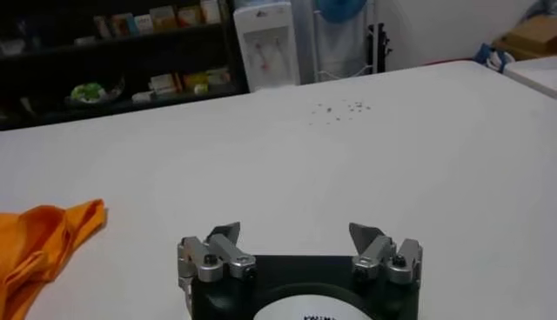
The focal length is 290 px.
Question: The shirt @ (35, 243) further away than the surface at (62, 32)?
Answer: no

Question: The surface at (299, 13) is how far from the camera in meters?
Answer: 1.746 m

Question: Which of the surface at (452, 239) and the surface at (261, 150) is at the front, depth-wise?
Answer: the surface at (452, 239)

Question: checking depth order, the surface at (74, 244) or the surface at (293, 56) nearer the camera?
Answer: the surface at (74, 244)

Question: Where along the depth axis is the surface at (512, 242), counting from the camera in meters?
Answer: 0.250 m

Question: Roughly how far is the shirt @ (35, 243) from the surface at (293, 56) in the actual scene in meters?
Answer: 1.445 m

